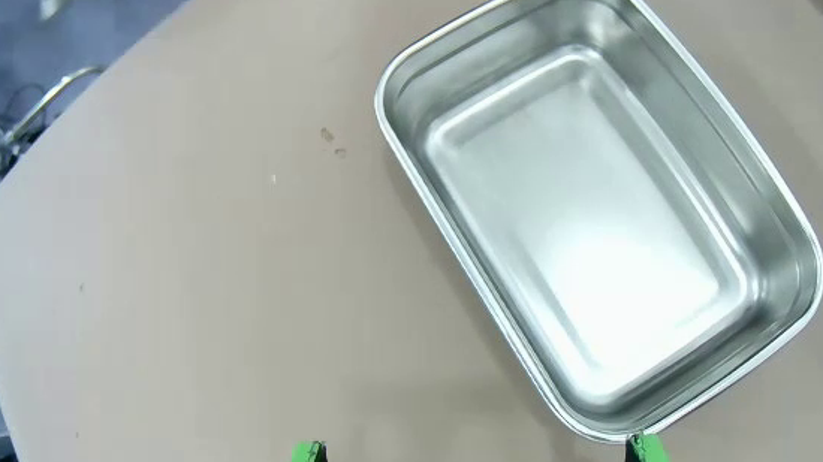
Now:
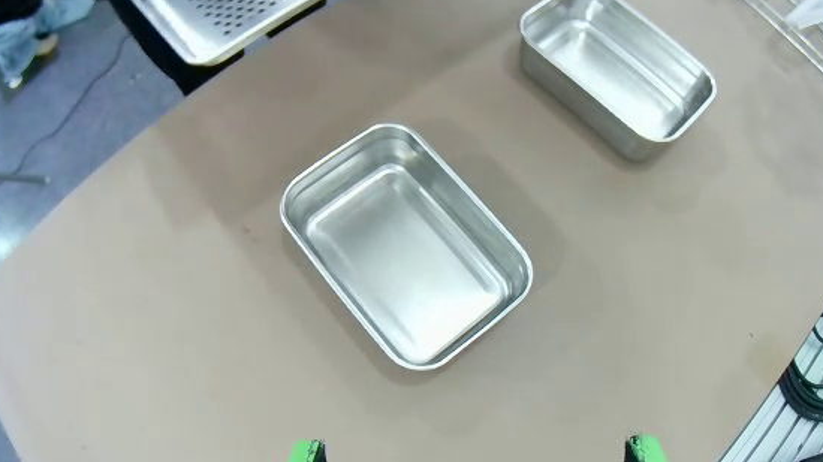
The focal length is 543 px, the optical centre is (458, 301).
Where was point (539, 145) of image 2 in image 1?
[808, 58]
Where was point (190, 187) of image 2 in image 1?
[251, 67]
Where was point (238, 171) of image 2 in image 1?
[326, 43]
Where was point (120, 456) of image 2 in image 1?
[117, 459]
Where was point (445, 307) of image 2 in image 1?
[650, 306]
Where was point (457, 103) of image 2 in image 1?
out of view
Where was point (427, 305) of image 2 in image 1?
[620, 300]
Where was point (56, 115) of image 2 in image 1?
[174, 8]
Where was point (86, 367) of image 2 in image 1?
[84, 324]
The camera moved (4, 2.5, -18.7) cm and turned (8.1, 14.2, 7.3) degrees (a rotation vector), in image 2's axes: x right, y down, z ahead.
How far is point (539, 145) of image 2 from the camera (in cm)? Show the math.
Same point in image 1: (808, 58)
Lens distortion: too large to triangulate
Depth: about 48.3 cm
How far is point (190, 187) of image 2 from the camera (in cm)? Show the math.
Same point in image 1: (251, 67)
Lens distortion: too large to triangulate
Depth: about 44.7 cm
